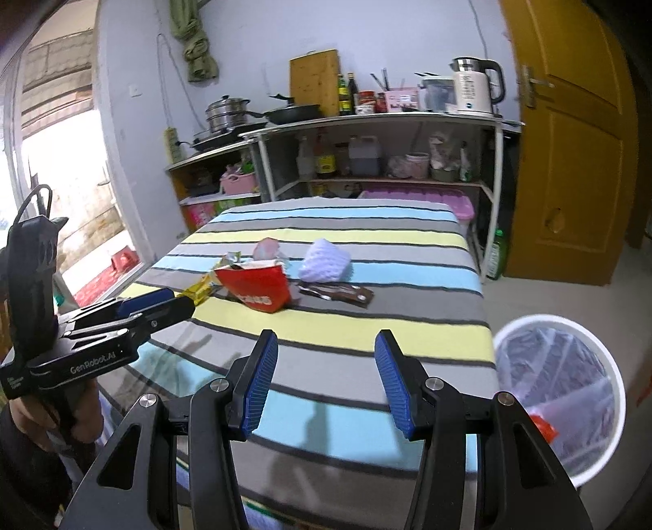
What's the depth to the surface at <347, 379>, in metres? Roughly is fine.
0.20 metres

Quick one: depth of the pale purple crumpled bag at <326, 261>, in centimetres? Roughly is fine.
29 centimetres

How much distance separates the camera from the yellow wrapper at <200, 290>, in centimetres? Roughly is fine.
31 centimetres

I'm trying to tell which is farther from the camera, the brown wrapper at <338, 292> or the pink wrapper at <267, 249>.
the pink wrapper

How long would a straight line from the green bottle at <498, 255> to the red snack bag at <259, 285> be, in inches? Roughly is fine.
42 inches

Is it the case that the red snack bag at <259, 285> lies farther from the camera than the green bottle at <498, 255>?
no

